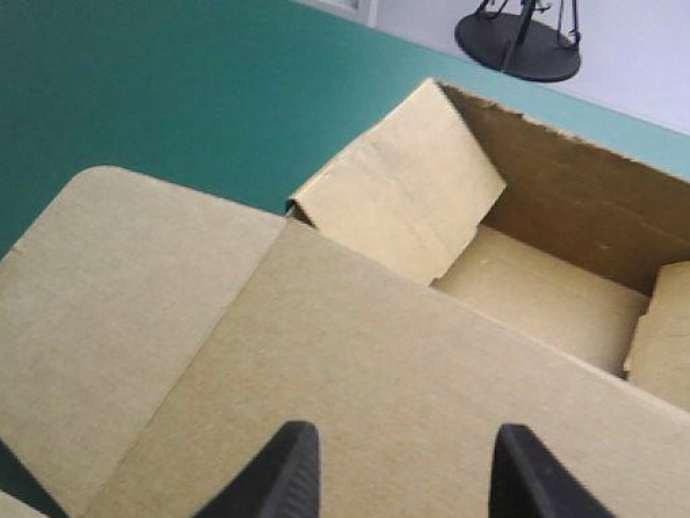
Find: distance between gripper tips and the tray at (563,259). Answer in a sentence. Right now, the tray at (563,259) is 0.425 meters from the gripper tips.
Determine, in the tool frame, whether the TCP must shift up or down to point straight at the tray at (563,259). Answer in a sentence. In gripper coordinates, pointing straight at the tray at (563,259) requires the gripper to move down.
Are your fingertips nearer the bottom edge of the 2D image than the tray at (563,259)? Yes.
